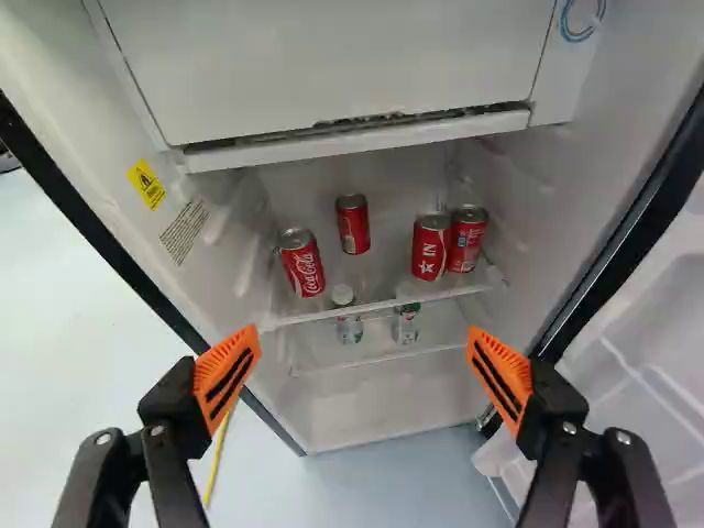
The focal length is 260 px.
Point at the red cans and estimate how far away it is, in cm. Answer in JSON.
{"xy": [356, 222], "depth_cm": 45.7}
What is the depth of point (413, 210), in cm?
61.3
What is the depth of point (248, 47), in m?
0.19
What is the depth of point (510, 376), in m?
0.13
